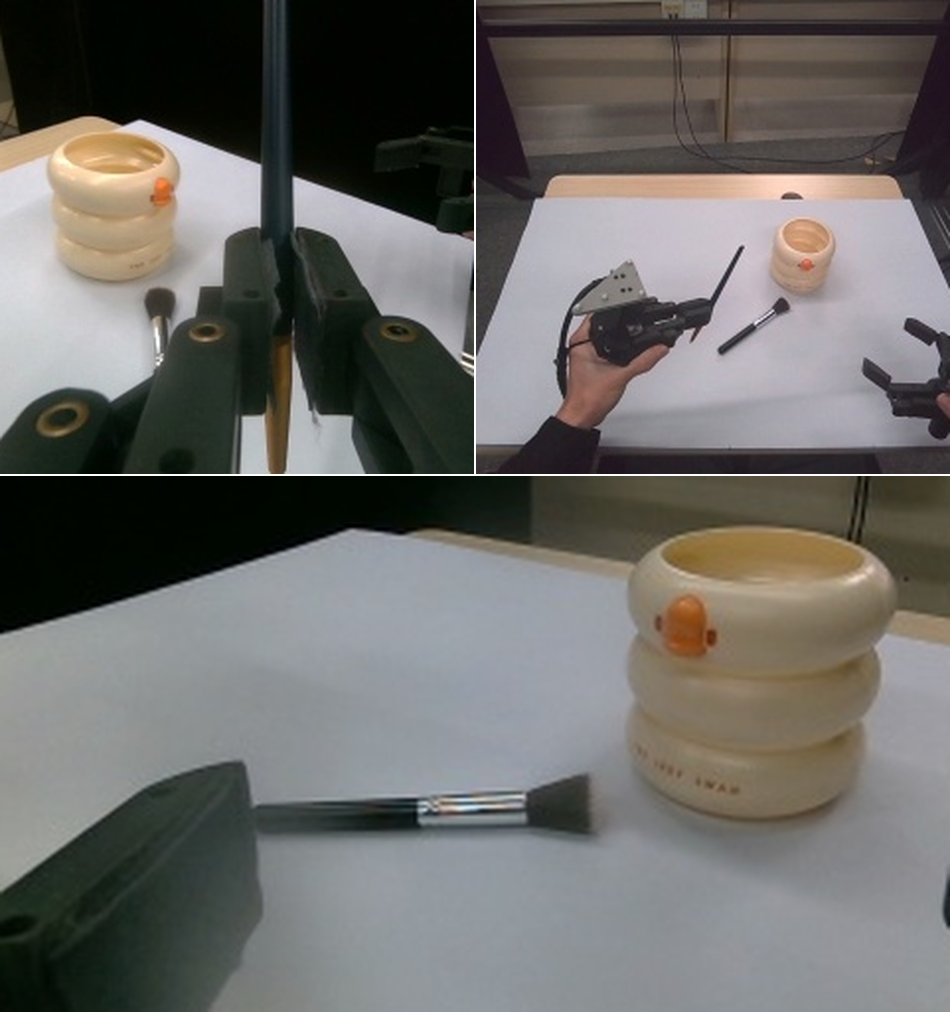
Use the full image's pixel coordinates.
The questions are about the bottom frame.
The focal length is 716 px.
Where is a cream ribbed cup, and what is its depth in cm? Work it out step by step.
Position in the image: (760, 668)
Endpoints: (629, 673), (879, 673)
Apparent span = 879 - 629 = 250 px
Real span: about 9.5 cm
Depth = focal length * real span / apparent span = 716 * 9.5 / 250 = 27.2 cm
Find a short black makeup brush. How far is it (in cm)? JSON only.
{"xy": [429, 810], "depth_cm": 29.6}
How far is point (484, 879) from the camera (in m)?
0.27
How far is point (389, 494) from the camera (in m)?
1.18
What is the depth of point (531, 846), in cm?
28.8
